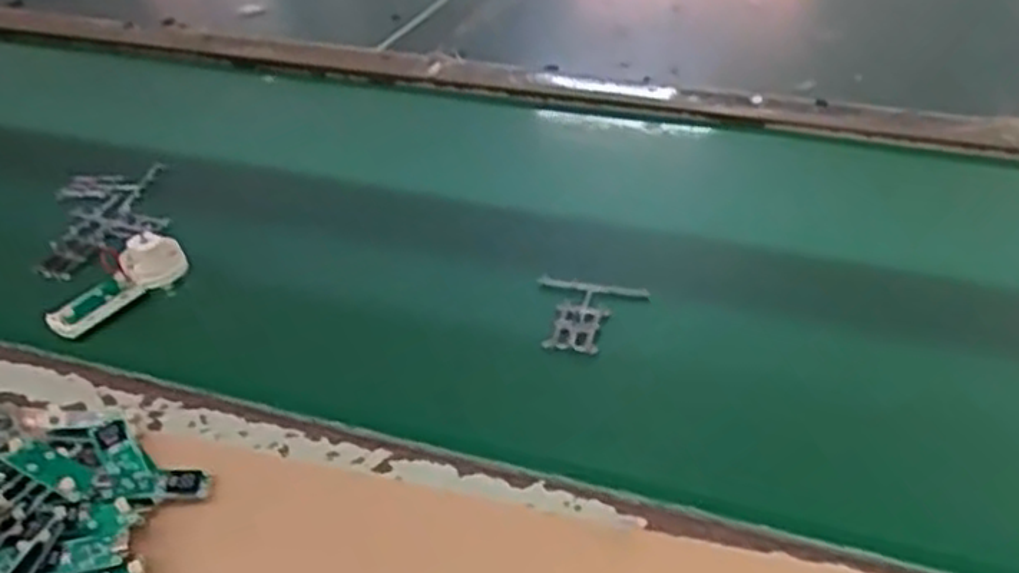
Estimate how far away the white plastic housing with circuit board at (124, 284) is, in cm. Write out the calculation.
Edge pixels: (63, 338), (174, 238)
True span: about 9.5 cm
Apparent span = sqrt((174 - 63)^2 + (338 - 238)^2) = 149 px
Focal length: about 960 px
Distance = focal length * true span / apparent span = 960 * 9.5 / 149 = 61.2 cm
